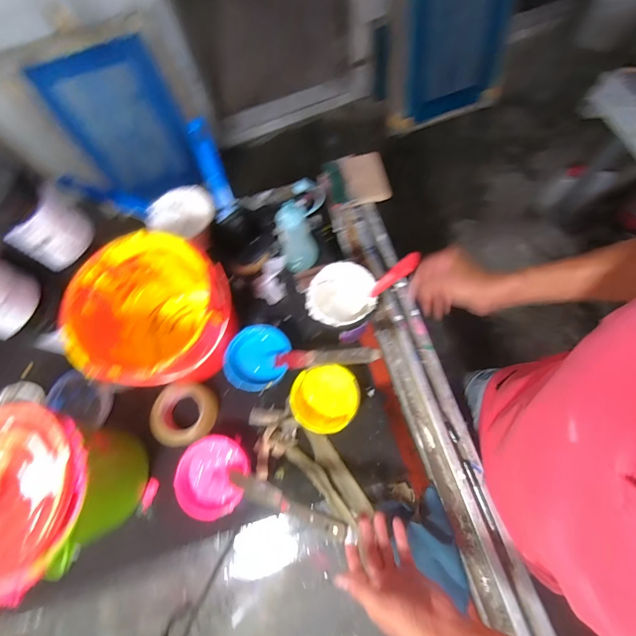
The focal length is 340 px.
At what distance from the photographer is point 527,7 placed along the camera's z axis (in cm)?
179.3

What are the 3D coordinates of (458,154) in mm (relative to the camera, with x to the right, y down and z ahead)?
(758, -882, 1826)

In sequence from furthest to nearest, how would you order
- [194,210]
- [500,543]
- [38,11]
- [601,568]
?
[38,11] → [194,210] → [500,543] → [601,568]

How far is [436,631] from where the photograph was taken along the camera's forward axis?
0.364 meters

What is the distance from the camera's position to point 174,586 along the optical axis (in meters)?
0.574

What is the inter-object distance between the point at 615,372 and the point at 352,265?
1.271 ft

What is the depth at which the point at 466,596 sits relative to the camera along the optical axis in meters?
0.525

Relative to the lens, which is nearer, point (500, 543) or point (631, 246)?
point (631, 246)

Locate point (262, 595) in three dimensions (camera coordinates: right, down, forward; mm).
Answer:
(-93, 461, 562)

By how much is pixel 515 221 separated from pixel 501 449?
1.447 m

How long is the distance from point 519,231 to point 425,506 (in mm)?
1393

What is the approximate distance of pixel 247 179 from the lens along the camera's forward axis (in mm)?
2182

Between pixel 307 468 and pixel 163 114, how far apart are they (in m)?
1.461

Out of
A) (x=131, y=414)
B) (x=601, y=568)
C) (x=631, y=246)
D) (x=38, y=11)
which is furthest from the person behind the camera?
(x=38, y=11)

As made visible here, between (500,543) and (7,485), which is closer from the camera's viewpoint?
(7,485)

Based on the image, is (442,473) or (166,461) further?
(166,461)

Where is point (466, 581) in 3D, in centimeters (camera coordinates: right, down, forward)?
(23.7, 42.0, 53.9)

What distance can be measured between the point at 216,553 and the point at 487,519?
1.500 ft

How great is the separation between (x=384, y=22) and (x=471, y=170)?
792mm

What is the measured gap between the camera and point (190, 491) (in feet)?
1.832

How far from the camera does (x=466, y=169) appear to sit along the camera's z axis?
177.0 centimetres

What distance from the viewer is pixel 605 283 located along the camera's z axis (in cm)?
42.1

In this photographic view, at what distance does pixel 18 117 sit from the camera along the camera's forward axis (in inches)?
49.96
